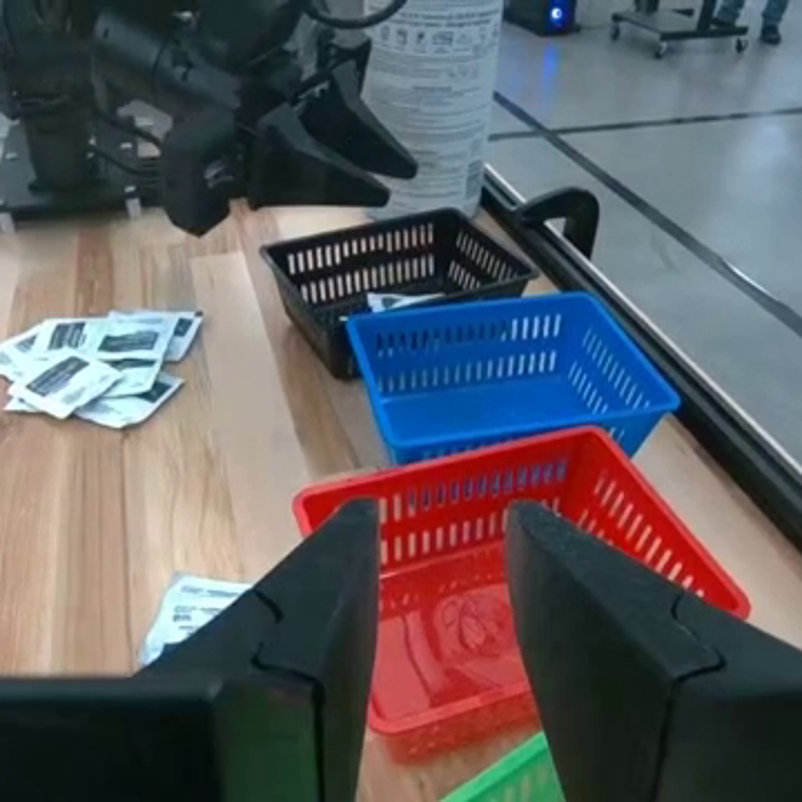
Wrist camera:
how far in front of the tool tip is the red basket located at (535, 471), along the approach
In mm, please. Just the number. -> 215
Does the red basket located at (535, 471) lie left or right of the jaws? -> right
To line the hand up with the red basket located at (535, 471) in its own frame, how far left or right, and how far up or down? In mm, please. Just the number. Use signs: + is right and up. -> 65, -96
